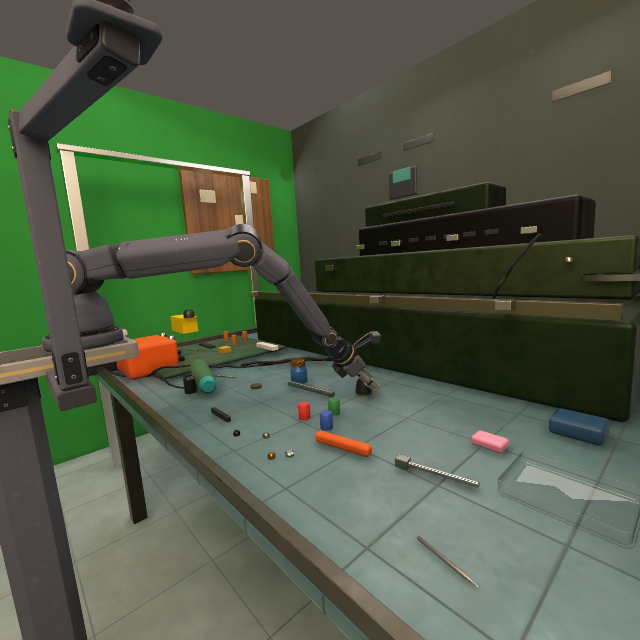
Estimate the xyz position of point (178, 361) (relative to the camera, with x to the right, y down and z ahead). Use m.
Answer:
(-0.551, 0.162, 1.358)

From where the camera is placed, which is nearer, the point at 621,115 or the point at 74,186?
the point at 621,115

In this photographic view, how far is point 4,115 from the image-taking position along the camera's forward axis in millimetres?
1866

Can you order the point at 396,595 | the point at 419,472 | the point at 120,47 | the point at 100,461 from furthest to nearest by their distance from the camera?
the point at 100,461, the point at 419,472, the point at 396,595, the point at 120,47

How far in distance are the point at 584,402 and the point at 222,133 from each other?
283.5cm

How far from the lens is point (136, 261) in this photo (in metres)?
0.641

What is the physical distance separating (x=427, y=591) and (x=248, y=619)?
104.6 centimetres

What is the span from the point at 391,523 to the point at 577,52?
214.7cm

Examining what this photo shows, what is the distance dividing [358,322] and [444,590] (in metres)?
0.907

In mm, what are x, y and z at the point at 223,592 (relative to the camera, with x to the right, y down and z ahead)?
(-339, 959, 1226)

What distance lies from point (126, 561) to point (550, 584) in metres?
1.573

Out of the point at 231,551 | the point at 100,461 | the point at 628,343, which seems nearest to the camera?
the point at 628,343

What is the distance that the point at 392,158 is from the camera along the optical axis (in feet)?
7.809

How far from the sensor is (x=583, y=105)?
160.0 cm

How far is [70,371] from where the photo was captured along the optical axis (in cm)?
47.6

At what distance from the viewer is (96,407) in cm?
225.9

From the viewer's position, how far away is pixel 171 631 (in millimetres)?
1103

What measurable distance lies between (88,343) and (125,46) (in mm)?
513

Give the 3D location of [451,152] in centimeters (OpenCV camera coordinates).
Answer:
(78.4, -99.8, 207.8)

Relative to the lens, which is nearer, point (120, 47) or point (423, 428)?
point (120, 47)

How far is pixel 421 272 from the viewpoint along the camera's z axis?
1.460m

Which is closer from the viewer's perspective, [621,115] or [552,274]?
[552,274]

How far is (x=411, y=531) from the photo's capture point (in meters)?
0.484
